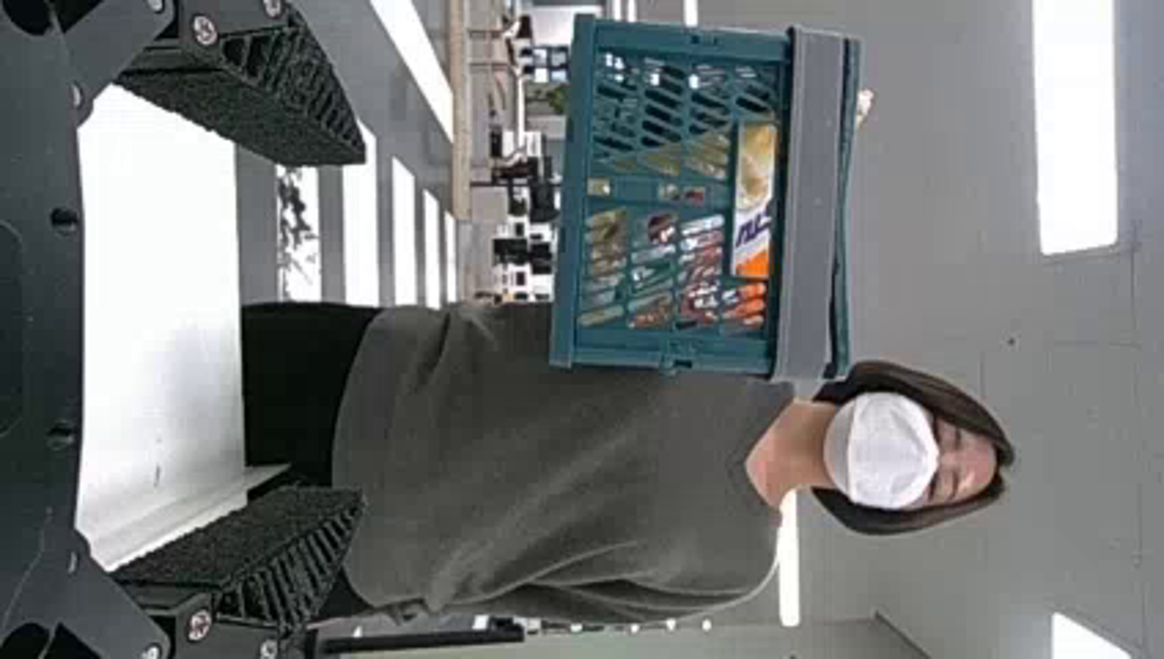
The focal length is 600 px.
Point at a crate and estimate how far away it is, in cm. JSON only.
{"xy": [690, 97], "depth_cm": 51.3}
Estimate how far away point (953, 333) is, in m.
2.688
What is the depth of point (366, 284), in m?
3.375
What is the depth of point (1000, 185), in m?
2.453
